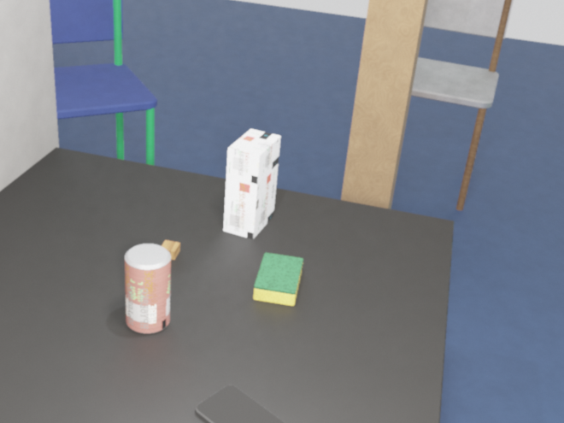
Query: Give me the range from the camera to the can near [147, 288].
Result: 1.06 m
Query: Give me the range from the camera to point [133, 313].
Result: 1.09 m
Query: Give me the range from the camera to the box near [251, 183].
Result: 1.31 m
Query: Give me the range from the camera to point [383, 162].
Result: 2.31 m
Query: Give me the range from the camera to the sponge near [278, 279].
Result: 1.21 m
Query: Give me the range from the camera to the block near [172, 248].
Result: 1.29 m
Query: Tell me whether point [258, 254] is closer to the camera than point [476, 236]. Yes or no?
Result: yes
